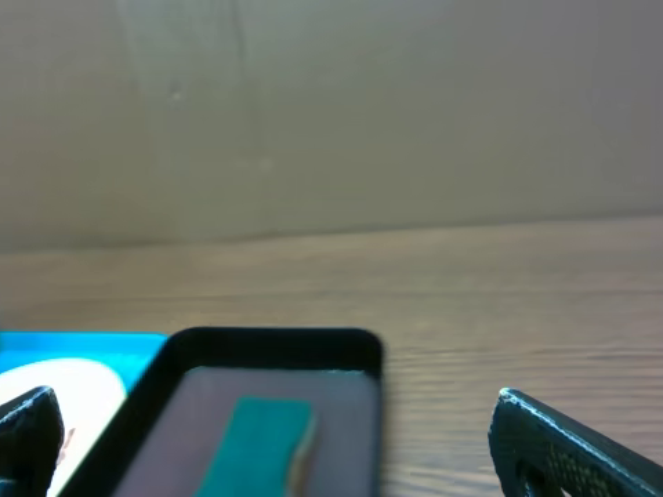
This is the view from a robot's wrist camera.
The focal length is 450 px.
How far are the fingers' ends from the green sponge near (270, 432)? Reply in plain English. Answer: Distance from the claw tips to the green sponge near (270, 432) is estimated at 0.212 m.
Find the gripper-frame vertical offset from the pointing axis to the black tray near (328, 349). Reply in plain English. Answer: In the tool frame, the vertical correction needed to align with the black tray near (328, 349) is 0.159 m down.
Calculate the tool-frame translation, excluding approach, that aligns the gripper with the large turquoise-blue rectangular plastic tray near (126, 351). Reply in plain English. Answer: The sideways and vertical offset from the gripper's axis to the large turquoise-blue rectangular plastic tray near (126, 351) is 0.150 m left and 0.210 m down.
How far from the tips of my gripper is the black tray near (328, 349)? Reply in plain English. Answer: Measured at the fingertips, my distance to the black tray near (328, 349) is 0.281 m.
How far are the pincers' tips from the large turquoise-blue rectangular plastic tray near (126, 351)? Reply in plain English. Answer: The gap between the jaw tips and the large turquoise-blue rectangular plastic tray near (126, 351) is about 0.389 m.
